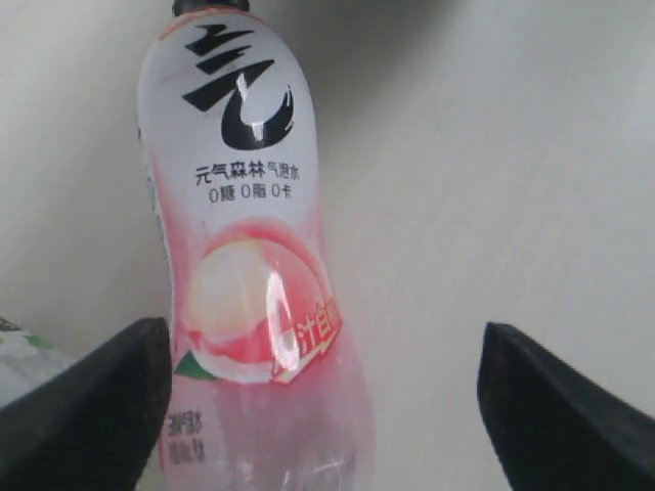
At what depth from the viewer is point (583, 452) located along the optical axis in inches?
3.04

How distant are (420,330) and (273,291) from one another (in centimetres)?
7.9

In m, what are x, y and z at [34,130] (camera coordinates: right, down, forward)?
(-0.141, -0.044, 0.246)

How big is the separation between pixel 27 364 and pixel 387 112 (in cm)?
17.3

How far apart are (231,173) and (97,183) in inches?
4.18

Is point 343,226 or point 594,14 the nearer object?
point 343,226

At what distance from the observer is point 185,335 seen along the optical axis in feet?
0.494

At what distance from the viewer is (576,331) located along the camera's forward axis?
19.9 centimetres

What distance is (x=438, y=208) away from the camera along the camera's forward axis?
21.9 centimetres

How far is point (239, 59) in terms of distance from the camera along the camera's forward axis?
6.76 inches

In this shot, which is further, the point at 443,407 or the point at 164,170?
the point at 443,407

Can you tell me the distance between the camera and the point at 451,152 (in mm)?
226

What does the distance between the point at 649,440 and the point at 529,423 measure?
0.083 ft

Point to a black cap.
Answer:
(209, 1)

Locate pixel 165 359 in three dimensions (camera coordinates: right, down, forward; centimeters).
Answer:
(-3.6, 3.1, 11.4)

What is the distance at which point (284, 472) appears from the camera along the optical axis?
140mm

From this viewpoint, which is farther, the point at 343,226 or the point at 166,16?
the point at 166,16

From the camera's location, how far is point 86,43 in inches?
10.20
